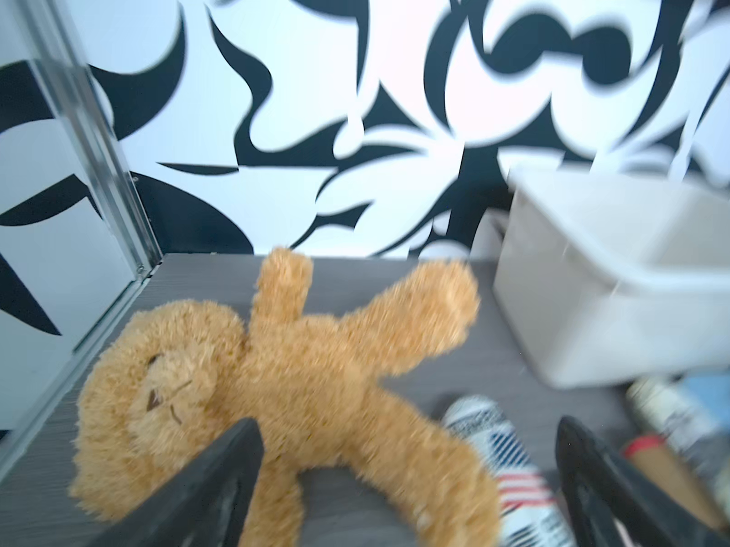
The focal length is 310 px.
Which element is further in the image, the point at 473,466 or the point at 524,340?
the point at 524,340

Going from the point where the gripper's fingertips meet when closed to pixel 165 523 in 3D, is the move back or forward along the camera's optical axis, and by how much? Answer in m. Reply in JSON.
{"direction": "back", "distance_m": 0.029}

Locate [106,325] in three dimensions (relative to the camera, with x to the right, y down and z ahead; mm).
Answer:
(-329, 62, 439)

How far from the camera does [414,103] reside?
411mm

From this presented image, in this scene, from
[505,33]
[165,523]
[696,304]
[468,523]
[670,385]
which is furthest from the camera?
[505,33]

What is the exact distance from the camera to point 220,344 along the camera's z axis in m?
0.245

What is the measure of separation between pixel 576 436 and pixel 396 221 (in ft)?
1.483

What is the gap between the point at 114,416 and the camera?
218 millimetres

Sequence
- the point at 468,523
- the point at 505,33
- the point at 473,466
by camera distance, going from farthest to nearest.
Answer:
the point at 505,33 → the point at 473,466 → the point at 468,523

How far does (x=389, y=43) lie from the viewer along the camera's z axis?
0.371m

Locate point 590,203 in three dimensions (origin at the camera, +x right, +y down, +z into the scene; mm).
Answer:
(311, -91, 385)

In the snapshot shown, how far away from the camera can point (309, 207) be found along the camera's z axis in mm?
488

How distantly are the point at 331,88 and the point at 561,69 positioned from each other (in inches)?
12.74

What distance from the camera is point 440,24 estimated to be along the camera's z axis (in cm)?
36.1

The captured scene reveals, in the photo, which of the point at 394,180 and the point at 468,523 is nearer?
the point at 468,523

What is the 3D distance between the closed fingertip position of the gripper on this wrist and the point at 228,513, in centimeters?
5.0

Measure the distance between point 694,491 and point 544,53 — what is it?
478 mm

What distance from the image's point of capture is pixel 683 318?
0.847ft

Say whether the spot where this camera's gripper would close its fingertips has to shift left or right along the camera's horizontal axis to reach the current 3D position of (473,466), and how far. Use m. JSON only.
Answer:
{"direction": "right", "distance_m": 0.066}

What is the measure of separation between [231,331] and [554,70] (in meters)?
0.505

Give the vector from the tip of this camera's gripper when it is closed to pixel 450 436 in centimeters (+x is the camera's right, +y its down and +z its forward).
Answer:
(5.5, 6.8, 13.4)

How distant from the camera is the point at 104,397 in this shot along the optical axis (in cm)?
22.2

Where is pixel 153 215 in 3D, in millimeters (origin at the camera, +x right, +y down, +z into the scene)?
(-301, -80, 479)

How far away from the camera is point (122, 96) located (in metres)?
0.393

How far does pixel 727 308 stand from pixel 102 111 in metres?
0.706

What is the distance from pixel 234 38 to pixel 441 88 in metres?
0.258

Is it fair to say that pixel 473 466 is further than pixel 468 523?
Yes
